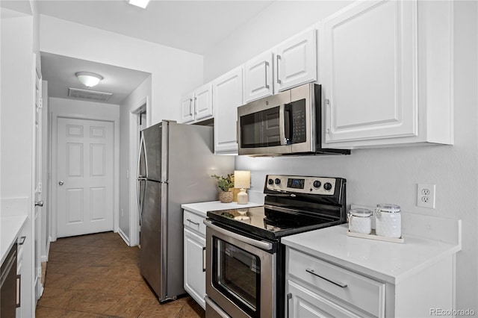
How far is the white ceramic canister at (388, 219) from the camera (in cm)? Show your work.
Edges: (388, 203), (388, 238)
Physical span ≈ 16.7 cm
Span in pixels = 238 - 203 = 35 px
Focal length ≈ 280 px
Distance = focal length * physical span / span in pixels = 280 * 16.7 / 35 = 133.6 cm
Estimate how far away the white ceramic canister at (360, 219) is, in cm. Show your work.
Edges: (360, 207), (360, 233)
Physical span ≈ 13.4 cm
Span in pixels = 233 - 207 = 26 px
Distance = focal length * physical span / span in pixels = 280 * 13.4 / 26 = 144.3 cm
